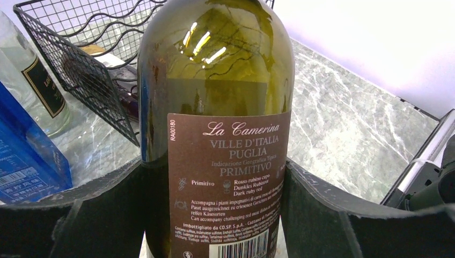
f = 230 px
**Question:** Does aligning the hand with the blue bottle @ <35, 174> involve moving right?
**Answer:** No.

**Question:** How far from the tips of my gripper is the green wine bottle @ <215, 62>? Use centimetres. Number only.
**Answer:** 7.6

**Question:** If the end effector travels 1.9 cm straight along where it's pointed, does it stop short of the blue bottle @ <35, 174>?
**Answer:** Yes.

